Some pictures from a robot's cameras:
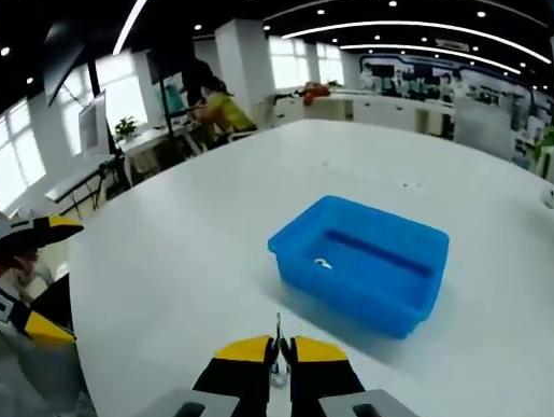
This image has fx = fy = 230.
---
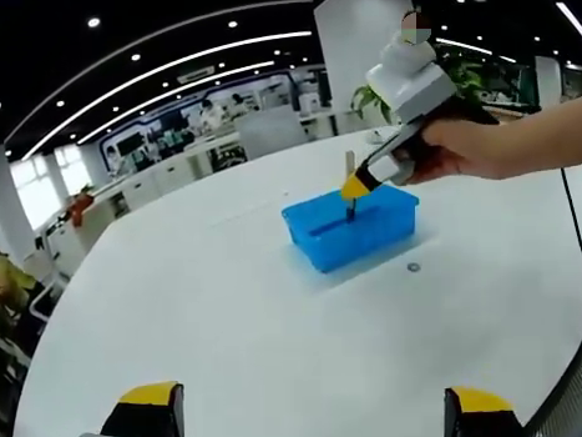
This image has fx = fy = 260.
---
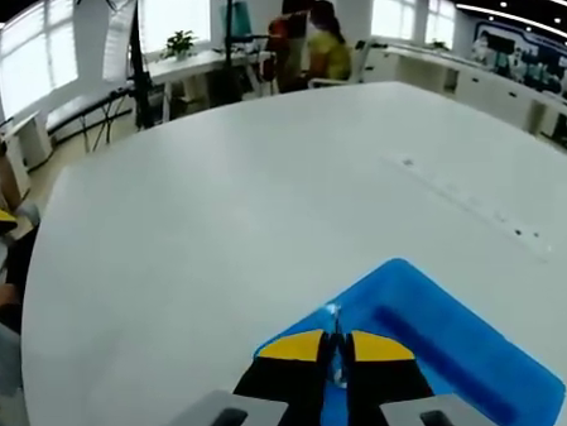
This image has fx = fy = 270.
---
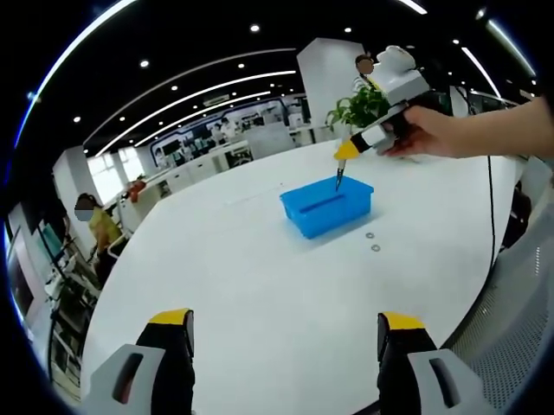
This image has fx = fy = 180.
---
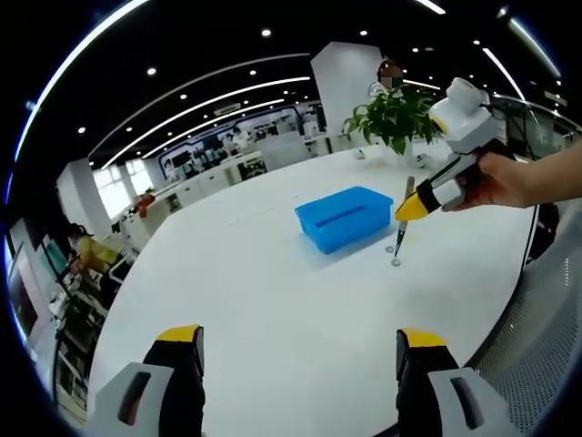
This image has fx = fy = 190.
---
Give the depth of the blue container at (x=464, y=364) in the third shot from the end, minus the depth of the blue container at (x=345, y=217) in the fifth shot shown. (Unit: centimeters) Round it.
-28 cm
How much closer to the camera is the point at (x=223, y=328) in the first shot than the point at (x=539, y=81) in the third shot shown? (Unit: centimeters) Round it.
231 cm
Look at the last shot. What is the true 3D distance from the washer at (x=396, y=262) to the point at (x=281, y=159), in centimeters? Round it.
around 161 cm
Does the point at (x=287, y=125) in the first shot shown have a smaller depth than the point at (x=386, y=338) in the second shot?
no
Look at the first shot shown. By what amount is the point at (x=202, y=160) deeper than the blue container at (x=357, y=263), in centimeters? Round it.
around 47 cm
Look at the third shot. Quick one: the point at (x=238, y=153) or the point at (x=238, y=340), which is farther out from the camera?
the point at (x=238, y=153)
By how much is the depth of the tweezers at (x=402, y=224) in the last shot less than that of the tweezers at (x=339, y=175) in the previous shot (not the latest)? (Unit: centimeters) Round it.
5 cm
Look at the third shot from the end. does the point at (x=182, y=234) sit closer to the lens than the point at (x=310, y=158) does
yes
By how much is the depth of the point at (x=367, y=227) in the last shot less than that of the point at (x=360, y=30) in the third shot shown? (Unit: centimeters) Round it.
301 cm
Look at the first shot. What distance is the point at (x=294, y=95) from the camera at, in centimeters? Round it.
around 328 cm
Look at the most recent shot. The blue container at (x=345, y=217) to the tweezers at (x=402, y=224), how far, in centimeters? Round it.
around 19 cm
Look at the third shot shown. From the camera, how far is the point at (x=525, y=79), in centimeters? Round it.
around 276 cm
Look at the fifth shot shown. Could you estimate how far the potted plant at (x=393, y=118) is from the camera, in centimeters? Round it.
around 50 cm
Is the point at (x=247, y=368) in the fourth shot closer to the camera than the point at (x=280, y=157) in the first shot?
yes
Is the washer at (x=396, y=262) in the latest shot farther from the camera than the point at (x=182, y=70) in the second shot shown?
no
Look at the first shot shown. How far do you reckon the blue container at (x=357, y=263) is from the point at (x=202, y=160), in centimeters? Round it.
around 63 cm
